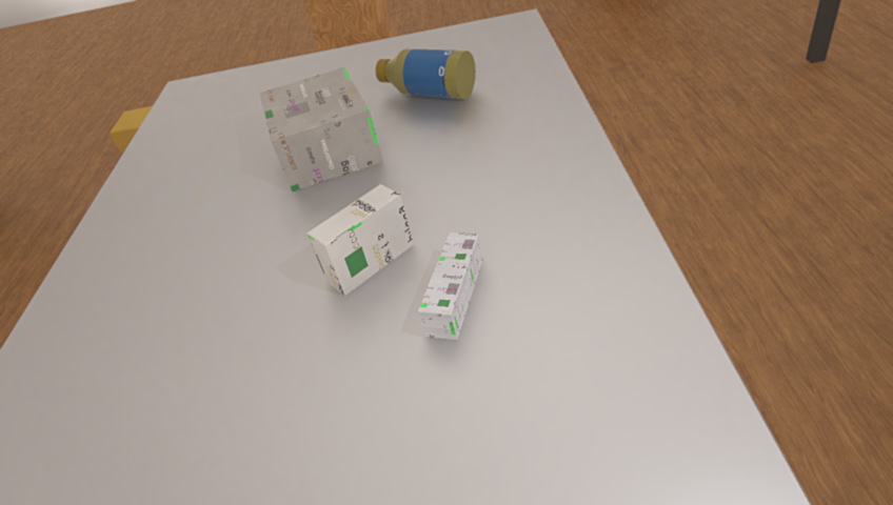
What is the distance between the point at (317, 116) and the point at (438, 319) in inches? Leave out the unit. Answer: 11.9
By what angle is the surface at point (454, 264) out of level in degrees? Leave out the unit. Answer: 0
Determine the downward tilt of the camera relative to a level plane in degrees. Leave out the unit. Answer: 41
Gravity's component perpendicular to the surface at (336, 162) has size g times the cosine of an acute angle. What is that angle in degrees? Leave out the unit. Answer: 90
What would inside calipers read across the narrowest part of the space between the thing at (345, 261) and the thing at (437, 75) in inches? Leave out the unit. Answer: 9.5
